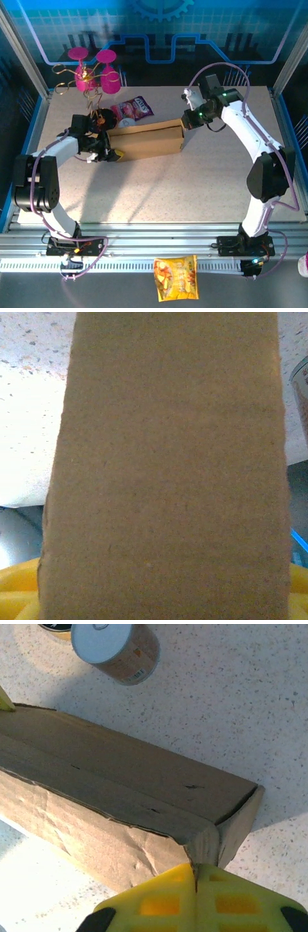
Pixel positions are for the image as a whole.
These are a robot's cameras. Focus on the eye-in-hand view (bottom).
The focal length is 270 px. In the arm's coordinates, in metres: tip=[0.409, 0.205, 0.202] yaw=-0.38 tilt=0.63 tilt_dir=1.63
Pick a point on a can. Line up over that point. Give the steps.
Can: pixel (115, 640)
Spot straight below the gripper: (250, 830)
Offset right in the picture ≈ -0.121 m
Offset up in the picture ≈ 0.192 m
Picture right, in the arm's axes = (cos(yaw), sin(yaw)) = (cos(-0.38), sin(-0.38)) = (0.929, -0.371)
Picture up, in the arm's axes = (-sin(yaw), cos(yaw)) = (0.371, 0.929)
Move = offset right * picture right + offset up * picture up = -0.121 * (0.929, -0.371) + 0.192 * (0.371, 0.929) = (-0.041, 0.223) m
Target = tip + move = (0.409, 0.205) + (-0.041, 0.223) = (0.368, 0.428) m
Length of the move = sqrt((-0.041)^2 + 0.223^2) = 0.227 m
Lined up already (within 0.02 m)? 0.227 >= 0.02, so no
